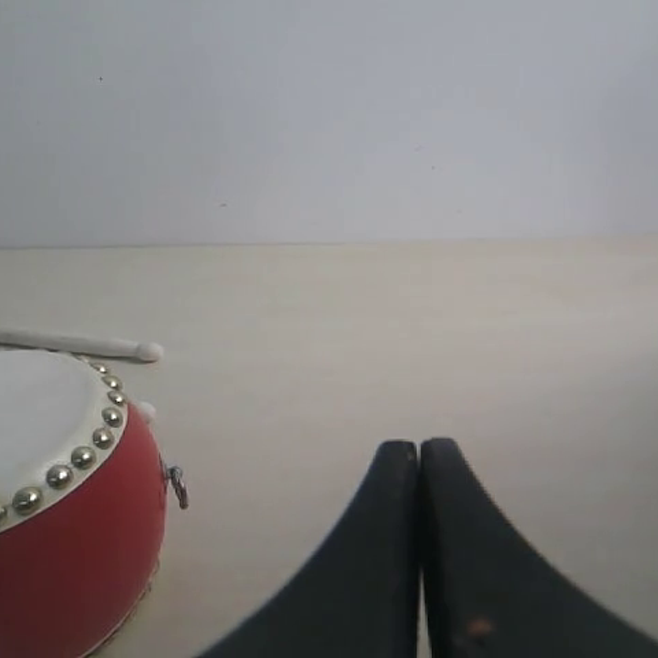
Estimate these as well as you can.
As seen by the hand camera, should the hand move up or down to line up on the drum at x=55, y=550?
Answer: down
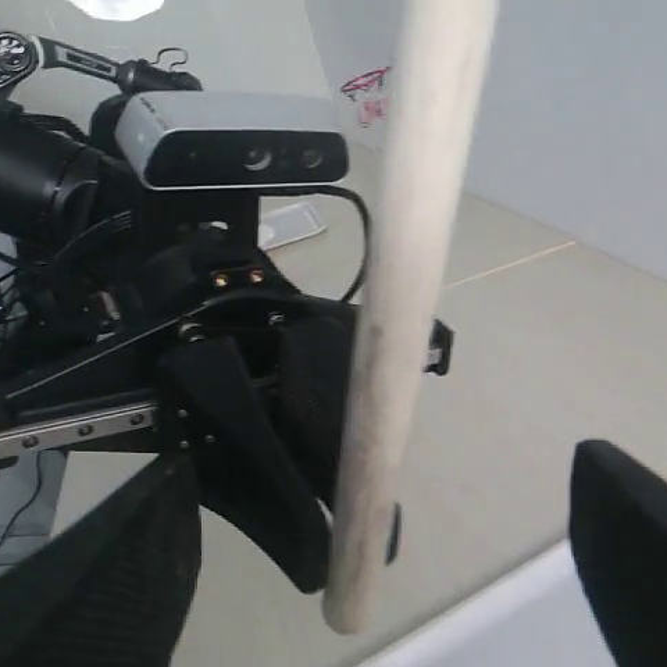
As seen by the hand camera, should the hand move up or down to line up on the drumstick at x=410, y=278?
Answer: up
